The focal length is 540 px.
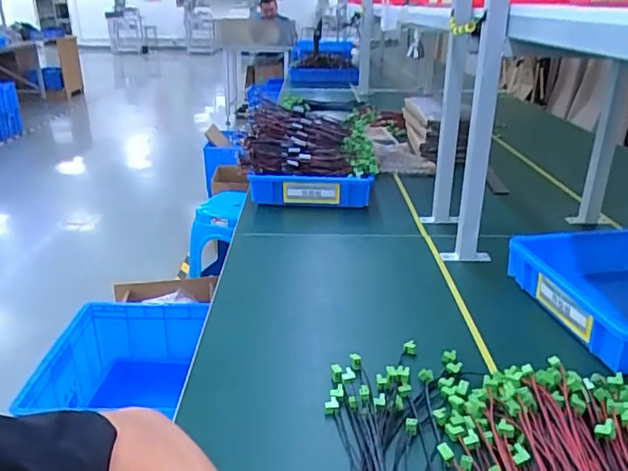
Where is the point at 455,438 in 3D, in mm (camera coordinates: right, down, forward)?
(154, 221, 582)

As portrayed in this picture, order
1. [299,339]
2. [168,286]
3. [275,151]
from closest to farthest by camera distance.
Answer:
[299,339]
[275,151]
[168,286]

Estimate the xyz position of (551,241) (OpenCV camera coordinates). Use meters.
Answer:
(0.405, 0.010, 0.912)

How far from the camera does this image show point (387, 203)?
4.196 ft

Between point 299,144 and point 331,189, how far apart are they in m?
0.142

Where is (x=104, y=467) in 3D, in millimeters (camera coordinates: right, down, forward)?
(-129, 143, 329)

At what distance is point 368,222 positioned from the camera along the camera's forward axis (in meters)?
1.157

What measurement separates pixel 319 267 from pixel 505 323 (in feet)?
1.135

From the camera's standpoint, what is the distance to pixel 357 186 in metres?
1.201

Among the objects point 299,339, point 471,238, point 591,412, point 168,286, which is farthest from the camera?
point 168,286

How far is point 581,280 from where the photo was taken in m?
0.948

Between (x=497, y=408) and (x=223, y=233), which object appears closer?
(x=497, y=408)

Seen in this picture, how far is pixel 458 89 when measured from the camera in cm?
116.0

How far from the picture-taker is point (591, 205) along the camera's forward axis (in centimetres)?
120.8

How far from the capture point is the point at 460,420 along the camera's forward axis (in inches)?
23.51

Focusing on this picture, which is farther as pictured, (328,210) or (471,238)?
(328,210)

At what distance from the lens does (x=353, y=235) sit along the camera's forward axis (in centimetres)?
105.2

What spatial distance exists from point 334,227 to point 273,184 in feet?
0.599

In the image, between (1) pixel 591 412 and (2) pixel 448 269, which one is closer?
(1) pixel 591 412

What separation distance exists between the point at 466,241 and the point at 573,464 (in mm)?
542

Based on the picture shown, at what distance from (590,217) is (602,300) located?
1.047ft

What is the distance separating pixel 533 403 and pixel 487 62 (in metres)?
0.603

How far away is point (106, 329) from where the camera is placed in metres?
1.265
